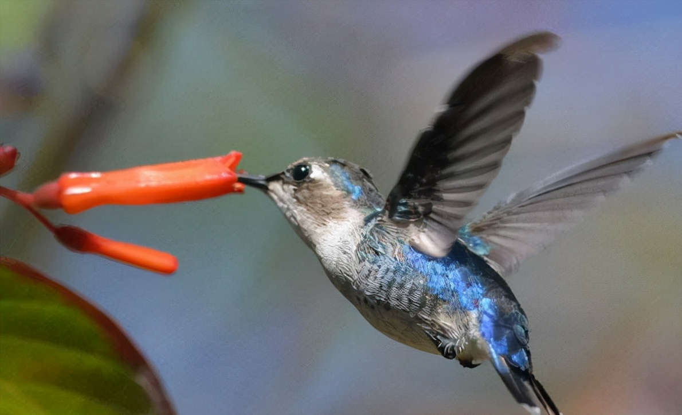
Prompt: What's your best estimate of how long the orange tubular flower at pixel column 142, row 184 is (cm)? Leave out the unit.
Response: 2.5

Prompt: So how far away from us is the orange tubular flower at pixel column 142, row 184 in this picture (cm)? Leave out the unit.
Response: 12.7

